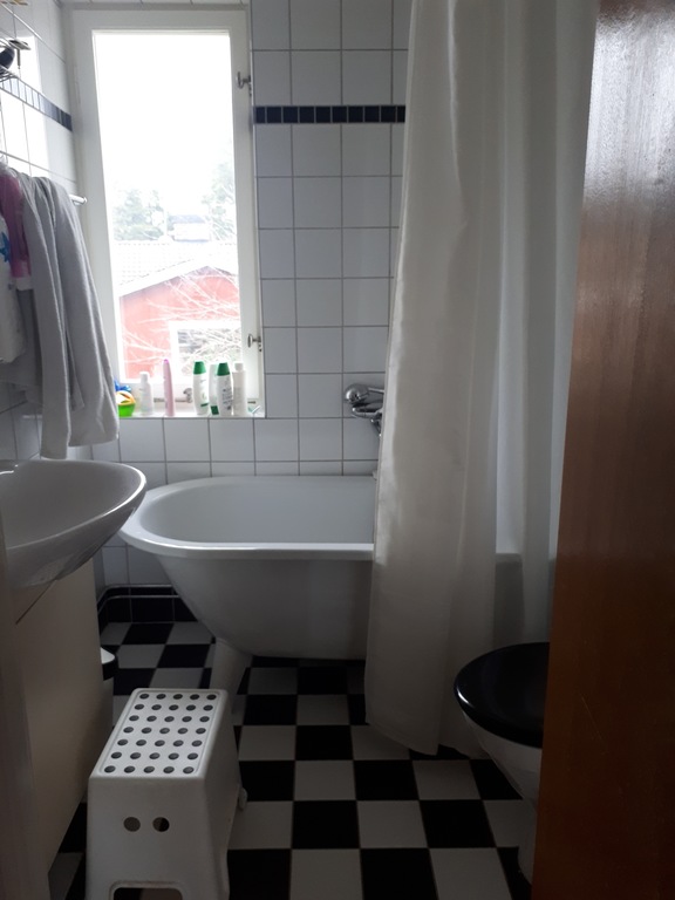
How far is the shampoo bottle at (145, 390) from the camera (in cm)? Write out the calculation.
Endpoints: (142, 371), (147, 415)
Physical size ≈ 15.1 cm
Size in the image = √((147 − 142)² + (415 − 371)²) = 44 px
Focal length ≈ 700 px
Distance from the camera = focal length × physical size / size in the image = 700 × 15.1 / 44 = 240.2 cm
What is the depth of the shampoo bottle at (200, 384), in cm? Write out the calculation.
Endpoints: (198, 360), (201, 415)
Physical size ≈ 18.8 cm
Size in the image = √((201 − 198)² + (415 − 360)²) = 55 px
Distance from the camera = focal length × physical size / size in the image = 700 × 18.8 / 55 = 239.3 cm
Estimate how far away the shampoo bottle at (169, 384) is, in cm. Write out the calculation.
Endpoints: (165, 359), (171, 417)
Physical size ≈ 19.7 cm
Size in the image = √((171 − 165)² + (417 − 359)²) = 58 px
Distance from the camera = focal length × physical size / size in the image = 700 × 19.7 / 58 = 237.8 cm
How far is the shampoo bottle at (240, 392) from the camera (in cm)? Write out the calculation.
Endpoints: (239, 362), (240, 416)
Physical size ≈ 18.6 cm
Size in the image = √((240 − 239)² + (416 − 362)²) = 54 px
Distance from the camera = focal length × physical size / size in the image = 700 × 18.6 / 54 = 241.1 cm
